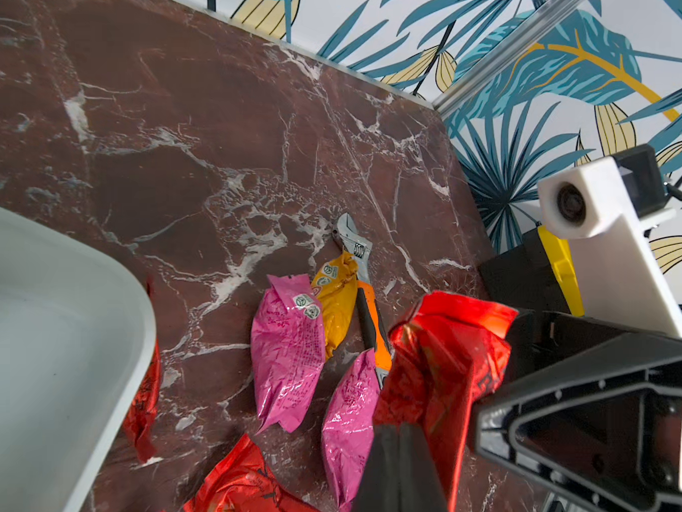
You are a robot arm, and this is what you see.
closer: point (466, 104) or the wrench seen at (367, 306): The wrench seen at (367, 306)
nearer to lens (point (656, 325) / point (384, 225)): Point (656, 325)
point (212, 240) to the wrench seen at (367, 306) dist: 17.3cm
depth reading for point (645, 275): 13.2cm
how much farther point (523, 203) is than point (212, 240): 35.6cm
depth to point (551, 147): 62.9cm
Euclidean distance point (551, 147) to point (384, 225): 43.0cm
